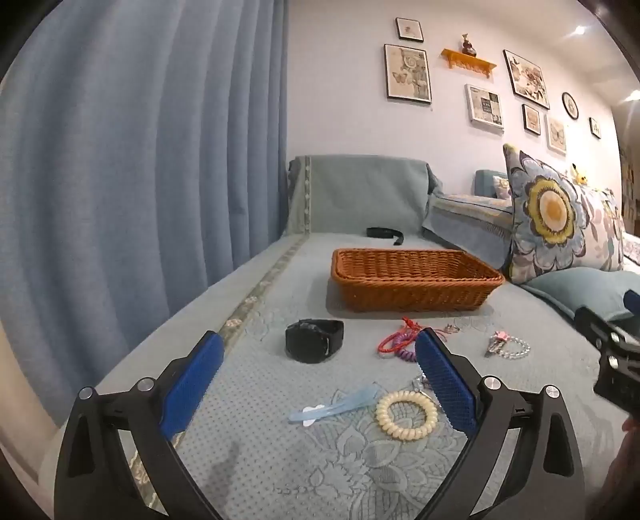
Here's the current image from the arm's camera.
### Along the camera's depth axis, how much farther is the spot at (275, 60) than the spot at (504, 244)? I need it in metres.
My estimate is 0.456 meters.

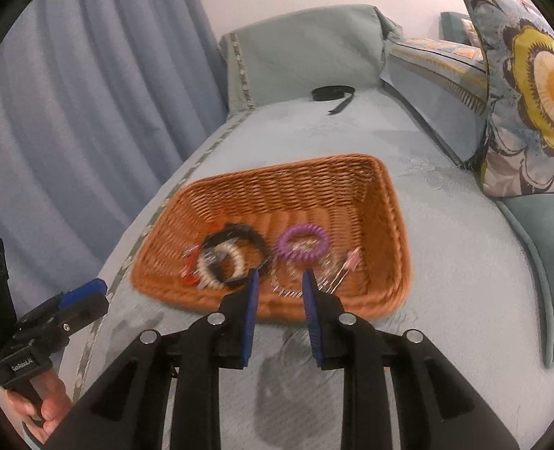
### Along the camera's depth axis, how much farther is the spot at (393, 92) than the spot at (174, 315)? I need it in metres.
My estimate is 0.413 meters.

